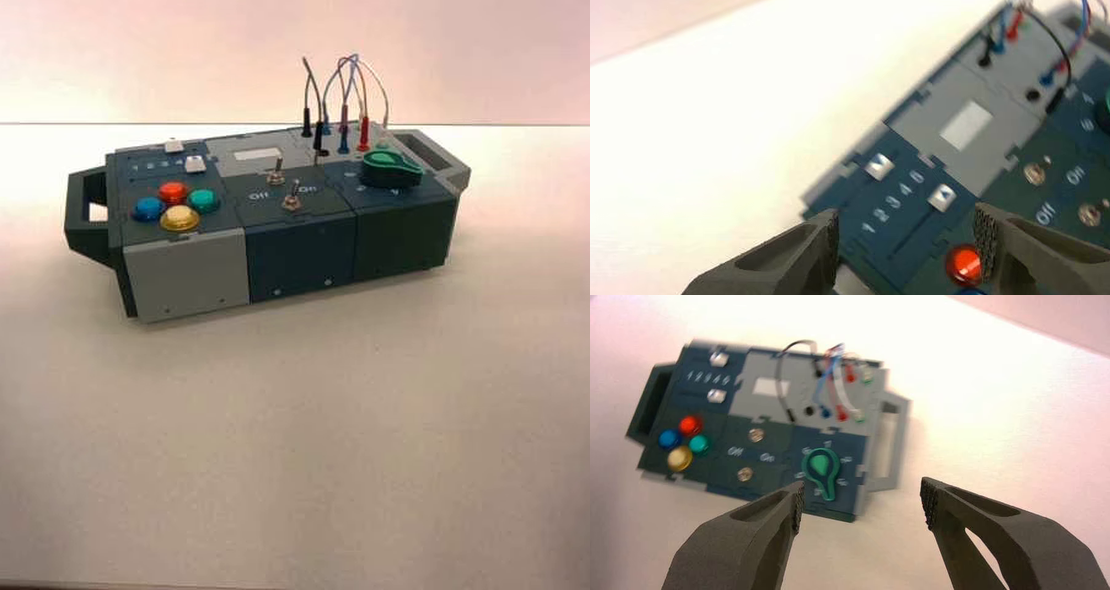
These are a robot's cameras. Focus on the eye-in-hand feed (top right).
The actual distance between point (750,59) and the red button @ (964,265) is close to 36.4 cm.
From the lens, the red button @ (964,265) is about 28.4 cm away.
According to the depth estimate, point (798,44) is 51.0 cm from the camera.
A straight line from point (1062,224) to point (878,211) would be 14.9 cm long.
